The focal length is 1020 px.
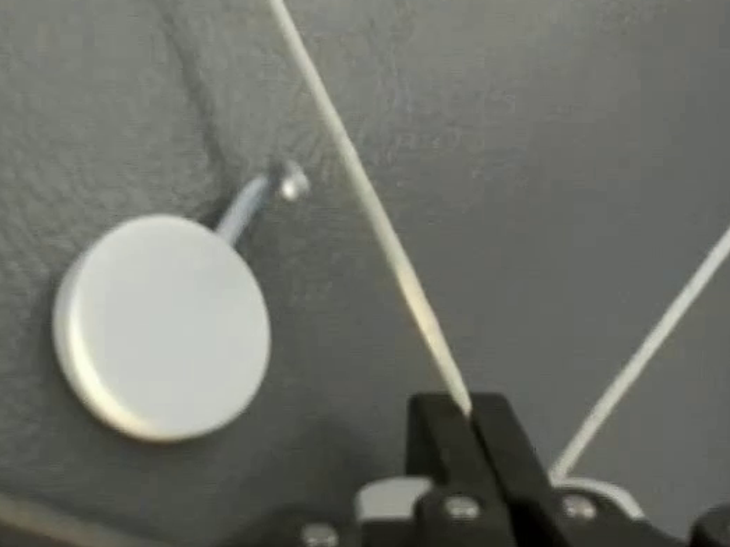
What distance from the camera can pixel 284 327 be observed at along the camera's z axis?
16.9 centimetres

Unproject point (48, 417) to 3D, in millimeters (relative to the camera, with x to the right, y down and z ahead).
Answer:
(-44, 20, 139)

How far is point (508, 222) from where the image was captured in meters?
0.216

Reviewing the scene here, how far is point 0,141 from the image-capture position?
5.75 inches

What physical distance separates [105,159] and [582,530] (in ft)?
0.289

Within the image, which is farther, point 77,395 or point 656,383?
point 656,383

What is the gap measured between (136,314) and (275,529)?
0.135 feet

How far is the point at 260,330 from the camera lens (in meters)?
0.156

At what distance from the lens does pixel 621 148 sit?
0.251 metres

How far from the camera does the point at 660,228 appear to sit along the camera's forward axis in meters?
0.254

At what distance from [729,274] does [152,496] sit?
0.177 metres

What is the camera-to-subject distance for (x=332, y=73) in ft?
0.635

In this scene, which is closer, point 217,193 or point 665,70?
point 217,193

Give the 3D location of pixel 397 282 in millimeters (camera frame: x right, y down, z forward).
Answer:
(6, 2, 189)

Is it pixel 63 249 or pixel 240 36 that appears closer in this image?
pixel 63 249

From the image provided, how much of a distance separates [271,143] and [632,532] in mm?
91

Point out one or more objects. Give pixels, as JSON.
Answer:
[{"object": "hanger", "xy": [164, 325]}]

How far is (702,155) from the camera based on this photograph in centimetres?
27.5
